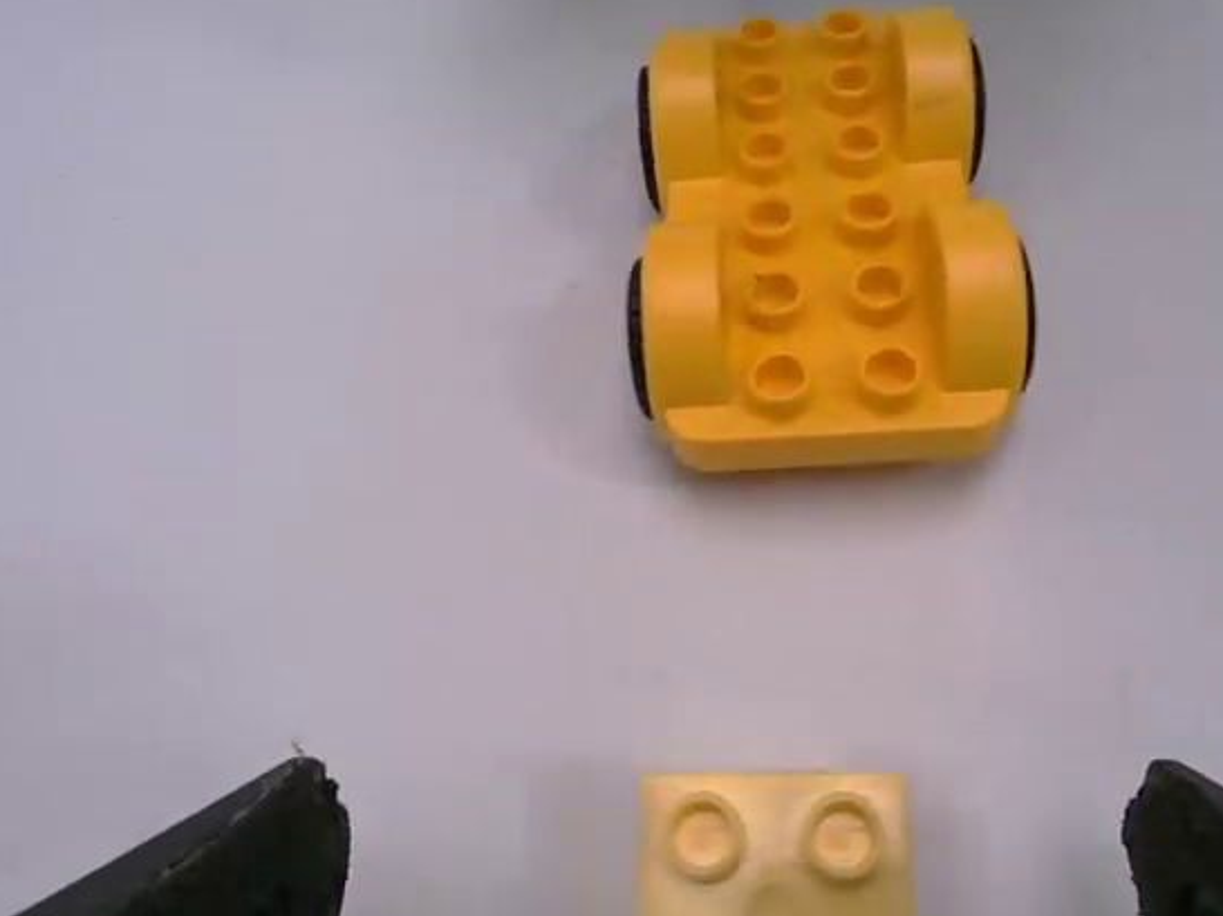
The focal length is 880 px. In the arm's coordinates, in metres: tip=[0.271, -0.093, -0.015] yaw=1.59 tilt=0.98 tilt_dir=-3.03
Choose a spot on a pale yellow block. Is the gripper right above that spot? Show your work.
Pale yellow block: pixel (771, 901)
Spot straight below the gripper: (736, 823)
Offset right in the picture ≈ 0.004 m
Offset up in the picture ≈ -0.008 m
Picture right, in the arm's axes = (cos(yaw), sin(yaw)) = (cos(1.59), sin(1.59)) = (-0.019, 1.000)
Picture up, in the arm's axes = (-sin(yaw), cos(yaw)) = (-1.000, -0.019)
Move = offset right * picture right + offset up * picture up = 0.004 * (-0.019, 1.000) + (-0.008) * (-1.000, -0.019) = (0.008, 0.004) m
New position = tip + move = (0.271, -0.093) + (0.008, 0.004) = (0.279, -0.089) m
Distance to move = sqrt(0.008^2 + 0.004^2) = 0.009 m
Lined up (within 0.02 m)? 0.009 < 0.02, so yes
